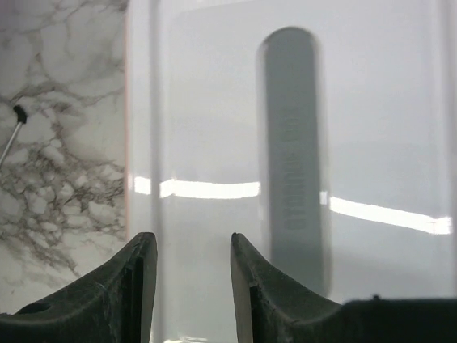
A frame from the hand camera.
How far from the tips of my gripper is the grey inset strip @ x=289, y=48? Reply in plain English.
Straight-line range from the fingertips to the grey inset strip: 0.140 meters.
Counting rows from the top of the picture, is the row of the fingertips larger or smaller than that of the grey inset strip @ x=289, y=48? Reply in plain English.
The row number is larger for the fingertips.
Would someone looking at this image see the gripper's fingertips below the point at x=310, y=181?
Yes.
